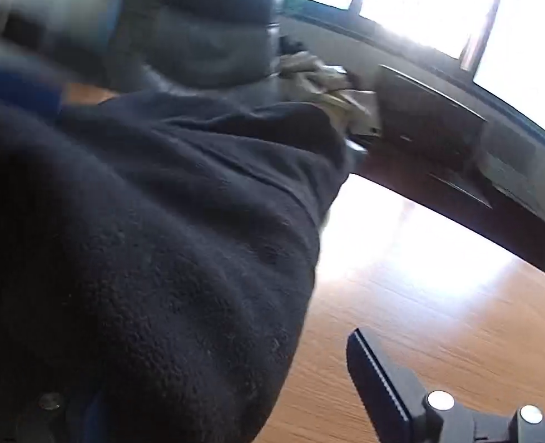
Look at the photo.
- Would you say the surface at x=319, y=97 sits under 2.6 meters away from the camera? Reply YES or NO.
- YES.
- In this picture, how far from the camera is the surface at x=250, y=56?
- 1.025 meters.
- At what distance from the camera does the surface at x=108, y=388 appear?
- 0.083 meters.
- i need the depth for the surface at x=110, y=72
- 0.835 meters.
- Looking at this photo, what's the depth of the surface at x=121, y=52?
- 0.808 meters.
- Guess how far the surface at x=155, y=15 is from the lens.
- 0.787 meters.
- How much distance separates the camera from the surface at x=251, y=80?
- 1.063 meters.
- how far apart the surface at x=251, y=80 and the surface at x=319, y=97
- 0.392 meters.
